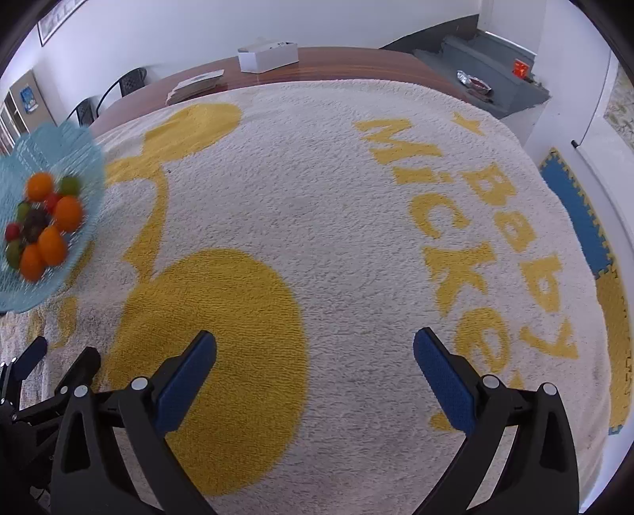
In this image, the depth of the white box at pixel (x=268, y=56) is roughly 33.1 cm.
The bare wooden table at pixel (x=357, y=65) is at a depth of 35.5 cm.
Of point (x=334, y=467) and point (x=136, y=338), the one sitting further away is point (x=136, y=338).
The estimated depth of point (x=302, y=297) from the camera is 13.3 cm.
Relative to the camera, point (x=347, y=378) sits at a depth of 11.1 cm.
